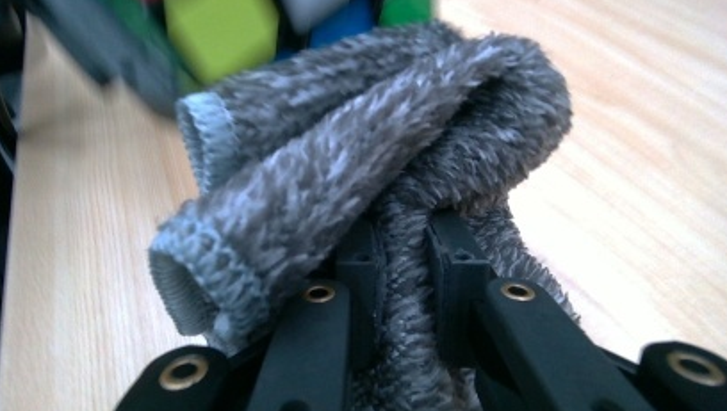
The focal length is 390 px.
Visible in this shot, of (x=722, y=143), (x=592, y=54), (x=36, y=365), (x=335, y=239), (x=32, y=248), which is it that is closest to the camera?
(x=335, y=239)

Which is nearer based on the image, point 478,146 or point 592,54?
point 478,146

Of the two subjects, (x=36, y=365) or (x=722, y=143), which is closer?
(x=36, y=365)

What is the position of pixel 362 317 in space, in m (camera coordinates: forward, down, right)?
(0.075, 0.022, 0.000)

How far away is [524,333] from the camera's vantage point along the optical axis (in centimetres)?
5.8

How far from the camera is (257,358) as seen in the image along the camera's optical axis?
0.065 metres

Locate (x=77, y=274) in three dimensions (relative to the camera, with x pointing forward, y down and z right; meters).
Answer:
(0.188, 0.034, -0.141)

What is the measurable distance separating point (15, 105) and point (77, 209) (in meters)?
0.128

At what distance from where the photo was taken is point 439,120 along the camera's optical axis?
0.083 meters

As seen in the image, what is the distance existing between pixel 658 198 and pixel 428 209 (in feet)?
0.596

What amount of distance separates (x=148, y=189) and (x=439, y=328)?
7.91 inches

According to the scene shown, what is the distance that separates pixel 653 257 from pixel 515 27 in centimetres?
21.3

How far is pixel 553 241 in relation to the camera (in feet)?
0.628

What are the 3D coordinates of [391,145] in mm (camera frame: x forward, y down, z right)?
(78, -12, 6)

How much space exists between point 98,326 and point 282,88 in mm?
160

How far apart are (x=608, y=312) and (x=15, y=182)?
1.066 feet

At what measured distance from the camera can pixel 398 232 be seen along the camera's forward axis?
88 millimetres

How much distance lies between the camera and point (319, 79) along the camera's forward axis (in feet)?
0.263

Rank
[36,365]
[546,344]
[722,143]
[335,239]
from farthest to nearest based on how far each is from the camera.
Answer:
[722,143], [36,365], [335,239], [546,344]

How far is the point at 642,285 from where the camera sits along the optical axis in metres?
0.176

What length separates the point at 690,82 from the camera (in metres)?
0.262

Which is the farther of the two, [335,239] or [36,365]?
[36,365]

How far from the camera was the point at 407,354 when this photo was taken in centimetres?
7.9
